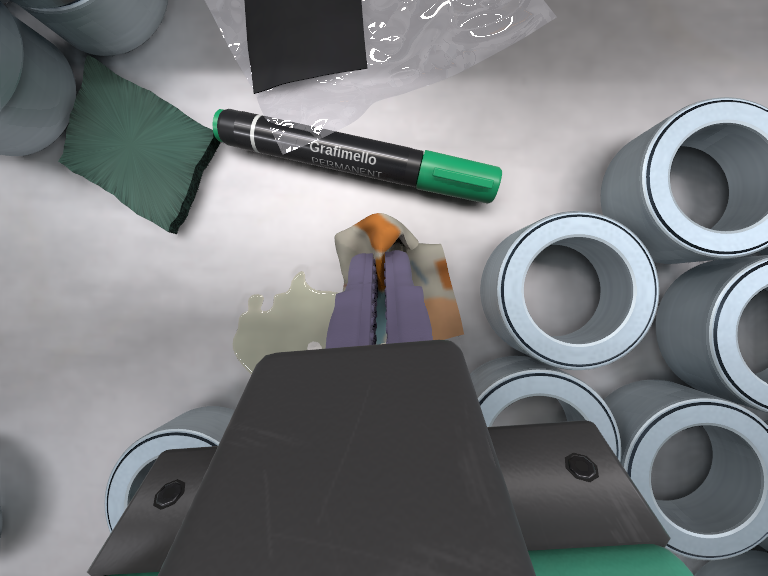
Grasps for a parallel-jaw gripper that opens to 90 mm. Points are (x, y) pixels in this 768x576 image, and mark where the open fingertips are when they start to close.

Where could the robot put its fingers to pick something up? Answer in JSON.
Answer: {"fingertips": [[347, 198], [365, 123]]}

